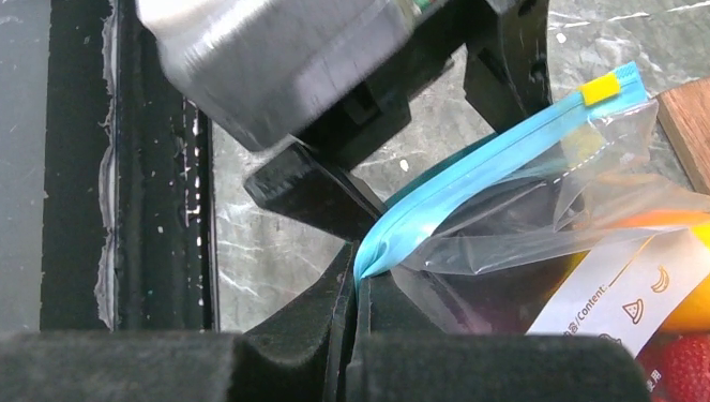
The camera depth at the surface at column 457, row 6 is 133 millimeters.
Looking at the surface at column 338, row 277 and the surface at column 597, row 164, the one further back is the surface at column 597, row 164.
The surface at column 19, row 122 has a depth from the camera of 360 millimeters.
